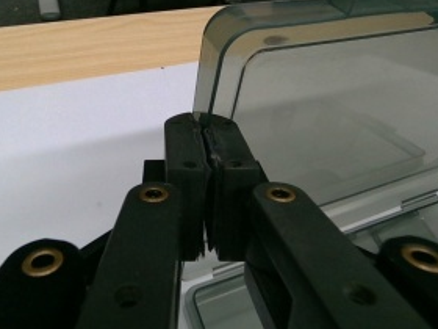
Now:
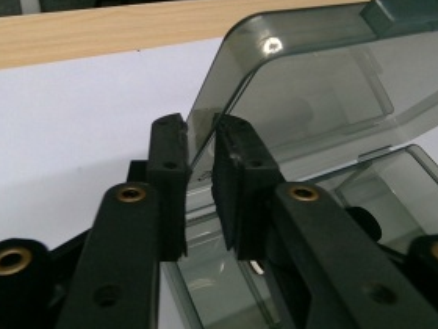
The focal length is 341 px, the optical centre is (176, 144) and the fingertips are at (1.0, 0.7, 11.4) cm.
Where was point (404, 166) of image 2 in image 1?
out of view
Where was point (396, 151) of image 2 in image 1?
out of view
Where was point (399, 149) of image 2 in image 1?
out of view
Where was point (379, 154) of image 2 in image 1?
[426, 201]
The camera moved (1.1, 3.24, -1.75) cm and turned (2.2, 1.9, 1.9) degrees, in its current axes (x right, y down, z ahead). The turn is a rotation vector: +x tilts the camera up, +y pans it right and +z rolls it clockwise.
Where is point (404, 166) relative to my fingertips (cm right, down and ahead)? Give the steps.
Same point in image 1: out of view, so can't triangulate
Estimated depth ~ 24.7 cm
Right of the camera ~ 16.7 cm
Down from the camera ~ 1.6 cm
From the fingertips = (right, down, depth) - fingertips = (16.7, 1.6, 24.7) - (1.0, 0.7, 11.4) = (15.7, 0.9, 13.3) cm
Between the fingers? no
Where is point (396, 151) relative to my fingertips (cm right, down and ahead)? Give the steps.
Same point in image 1: out of view, so can't triangulate
Estimated depth ~ 23.5 cm
Right of the camera = (x - centre x) * depth / focal length = (396 - 176) * 23.5 / 341 = 15.2 cm
Down from the camera = (y - centre y) * depth / focal length = (151 - 144) * 23.5 / 341 = 0.5 cm
From the fingertips = (right, down, depth) - fingertips = (15.2, 0.5, 23.5) - (1.0, 0.7, 11.4) = (14.2, -0.2, 12.1) cm
Between the fingers? no
